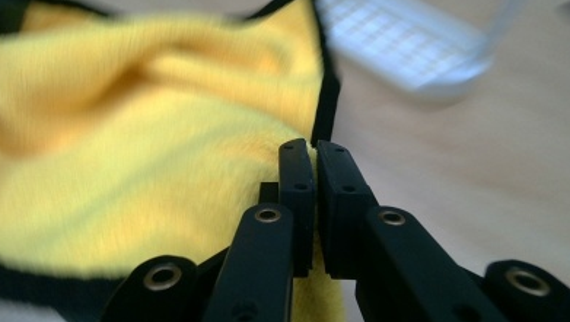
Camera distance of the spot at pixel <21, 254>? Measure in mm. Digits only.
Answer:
128
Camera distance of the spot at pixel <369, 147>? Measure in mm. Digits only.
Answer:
192
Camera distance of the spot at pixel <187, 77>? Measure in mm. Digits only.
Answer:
187
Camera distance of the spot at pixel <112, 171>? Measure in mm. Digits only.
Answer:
163
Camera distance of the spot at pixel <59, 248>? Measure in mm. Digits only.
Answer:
127
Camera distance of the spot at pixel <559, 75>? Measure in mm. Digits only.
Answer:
241
